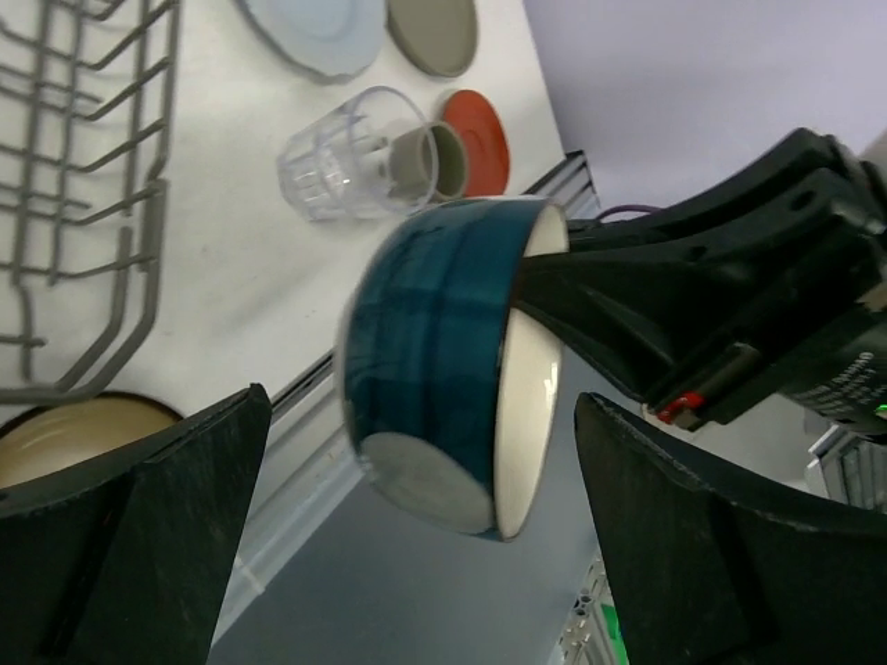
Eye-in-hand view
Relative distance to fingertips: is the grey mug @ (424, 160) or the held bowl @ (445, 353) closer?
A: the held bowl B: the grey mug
A
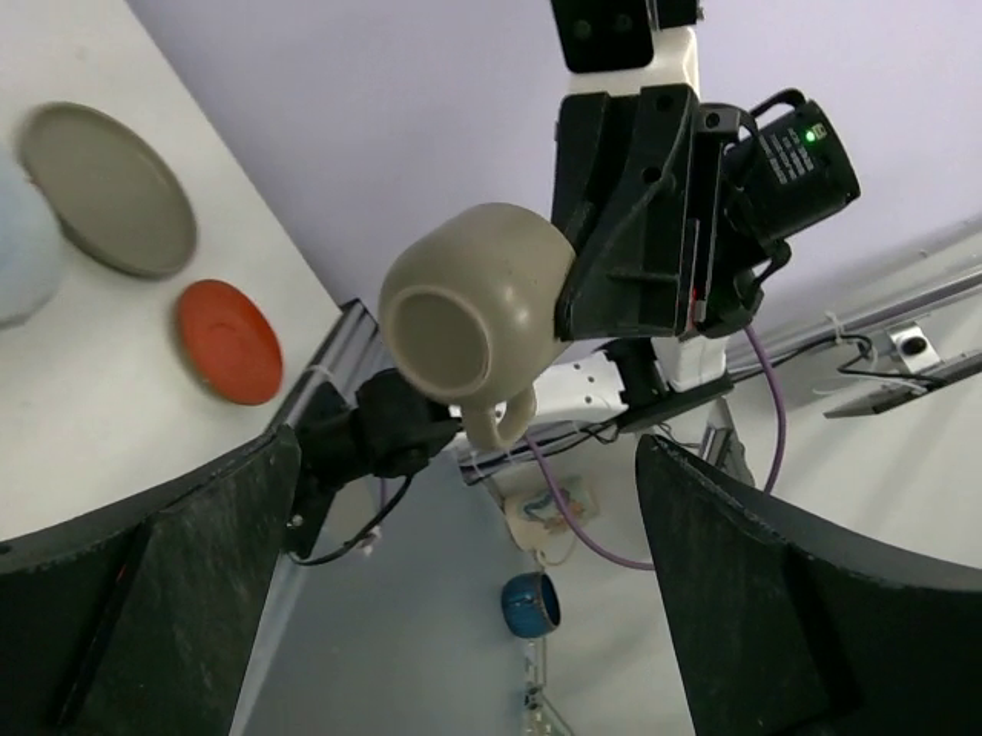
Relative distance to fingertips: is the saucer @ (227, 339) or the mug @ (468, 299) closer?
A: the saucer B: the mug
B
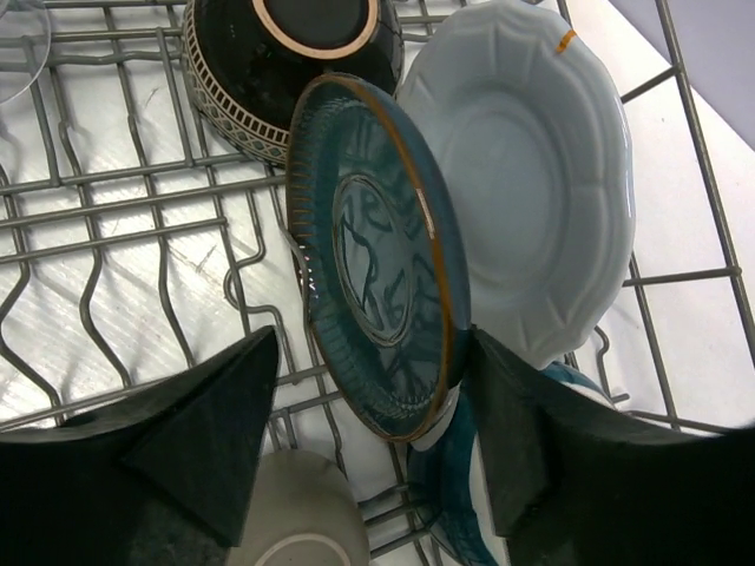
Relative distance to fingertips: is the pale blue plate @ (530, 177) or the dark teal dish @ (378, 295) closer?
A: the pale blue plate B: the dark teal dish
B
